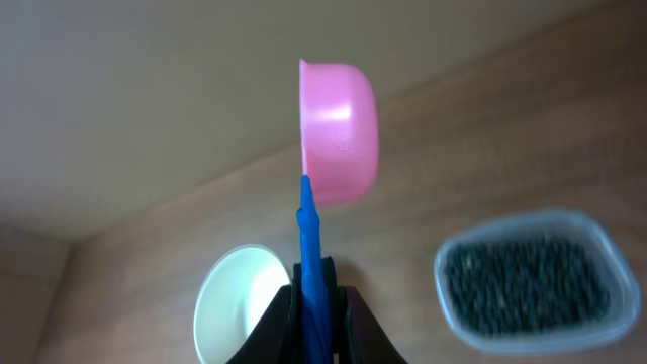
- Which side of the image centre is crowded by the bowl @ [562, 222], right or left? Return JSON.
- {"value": "right"}
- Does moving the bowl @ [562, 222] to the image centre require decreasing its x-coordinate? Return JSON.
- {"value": "yes"}
